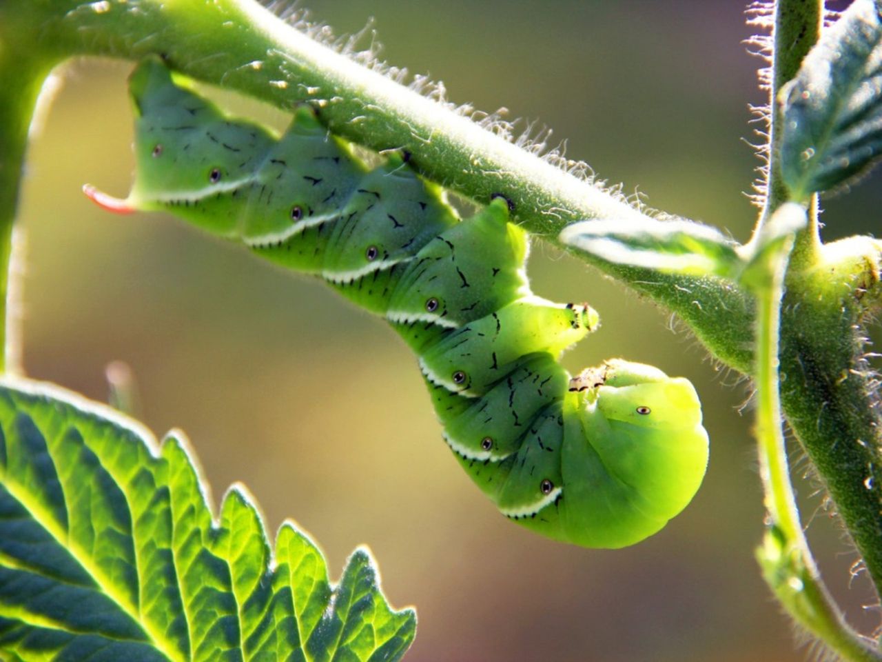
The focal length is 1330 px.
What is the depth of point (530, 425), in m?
0.12
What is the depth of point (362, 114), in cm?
9.1
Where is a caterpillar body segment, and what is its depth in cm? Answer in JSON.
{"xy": [439, 311], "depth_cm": 11.8}
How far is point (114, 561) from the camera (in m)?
0.08
